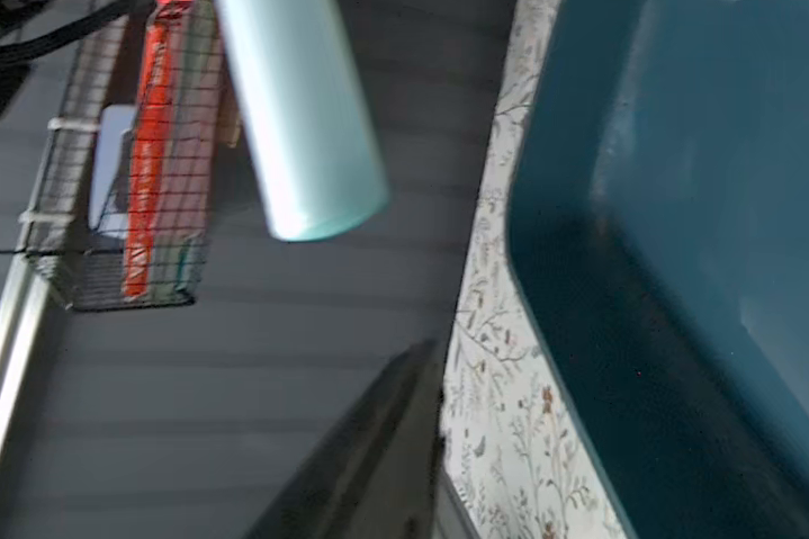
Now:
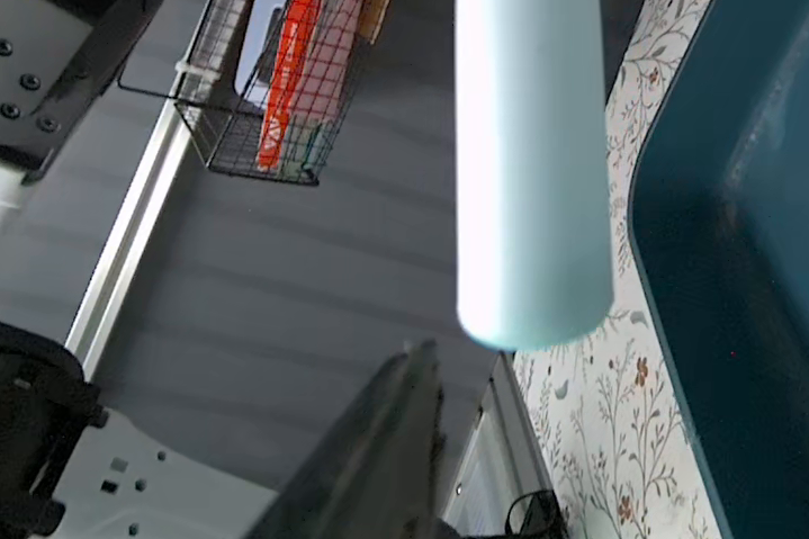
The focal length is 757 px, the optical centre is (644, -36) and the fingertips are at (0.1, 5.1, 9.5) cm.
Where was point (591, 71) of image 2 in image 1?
[329, 45]
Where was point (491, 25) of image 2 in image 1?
[247, 35]
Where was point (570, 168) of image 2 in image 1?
[328, 110]
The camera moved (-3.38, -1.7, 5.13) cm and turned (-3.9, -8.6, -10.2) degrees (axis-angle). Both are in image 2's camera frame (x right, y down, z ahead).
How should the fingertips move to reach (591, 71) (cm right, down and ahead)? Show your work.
Match in image 1: (329, 45)
Lens distortion: small
With the camera's turn undone = (329, 45) rotated by (3.9, 8.6, 10.2) degrees = (451, -54)
Disparity in x = 451 − 591 = -140 px
Pixels from centre = 451 − 644 = -193 px
Depth = (focal length × move right − pixels from centre × move ahead) / disparity = (757 × (-3.38) − (-193) × 5.13) / (-140) = (-2558.66 − (-990.09)) / (-140) = -1568.57 / (-140) = 11.2 cm
Right of the camera = (x − centre x) × depth / focal length = (591 − 644) × 11.2 / 757 = -0.8 cm
Down from the camera = (y − centre y) × depth / focal length = (71 − (-36)) × 11.2 / 757 = 1.6 cm
Offset = (right, down, depth) − fingertips = (-0.8, 1.6, 11.2) − (0.1, 5.1, 9.5) = (-0.9, -3.5, 1.7) cm
Between the fingers? no
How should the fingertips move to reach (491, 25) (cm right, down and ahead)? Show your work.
Match in image 1: (247, 35)
Lens distortion: small
With the camera's turn undone = (247, 35) rotated by (3.9, 8.6, 10.2) degrees = (381, -76)
Disparity in x = 381 − 491 = -110 px
Pixels from centre = 381 − 644 = -263 px
Depth = (focal length × move right − pixels from centre × move ahead) / disparity = (757 × (-3.38) − (-263) × 5.13) / (-110) = (-2558.66 − (-1349.19)) / (-110) = -1209.47 / (-110) = 11.0 cm
Right of the camera = (x − centre x) × depth / focal length = (491 − 644) × 11.0 / 757 = -2.2 cm
Down from the camera = (y − centre y) × depth / focal length = (25 − (-36)) × 11.0 / 757 = 0.9 cm
Offset = (right, down, depth) − fingertips = (-2.2, 0.9, 11.0) − (0.1, 5.1, 9.5) = (-2.3, -4.2, 1.5) cm
Between the fingers? no
